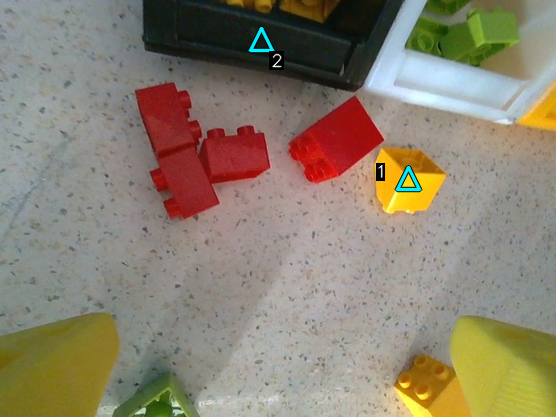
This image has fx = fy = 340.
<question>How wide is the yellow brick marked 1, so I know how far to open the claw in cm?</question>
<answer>4 cm</answer>
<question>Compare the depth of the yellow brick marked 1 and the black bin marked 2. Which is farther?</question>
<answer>the yellow brick</answer>
